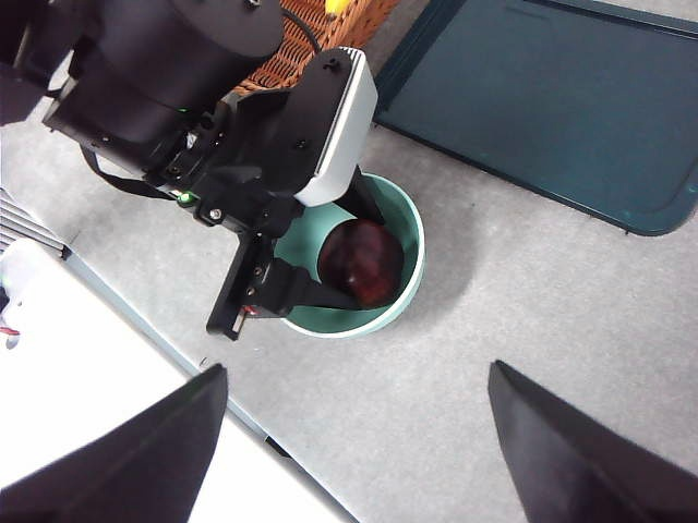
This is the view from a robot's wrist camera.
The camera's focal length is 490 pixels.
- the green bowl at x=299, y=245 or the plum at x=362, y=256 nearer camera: The plum.
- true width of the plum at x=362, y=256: 6 centimeters.
